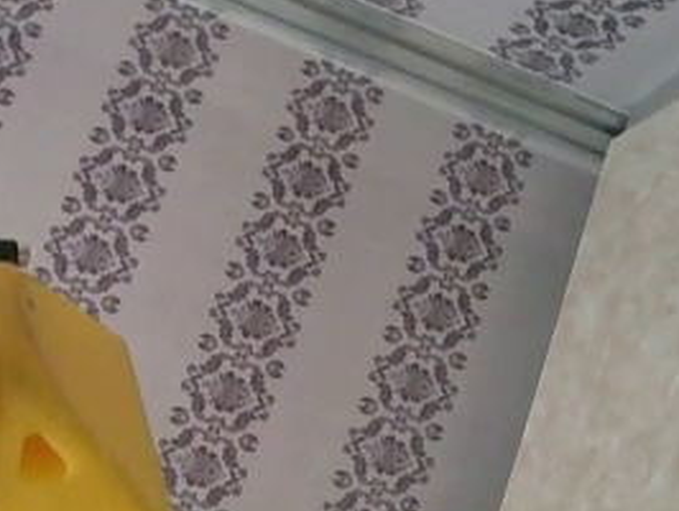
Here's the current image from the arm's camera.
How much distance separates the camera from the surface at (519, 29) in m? about 0.796 meters
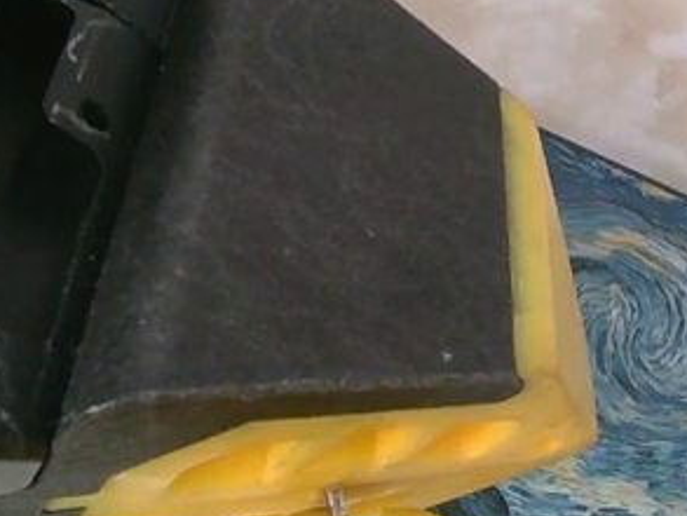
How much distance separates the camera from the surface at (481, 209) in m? about 0.085 meters
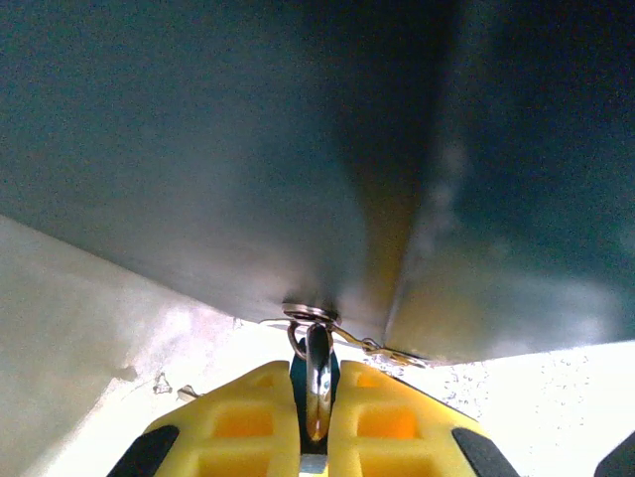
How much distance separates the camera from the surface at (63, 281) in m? about 0.075 meters
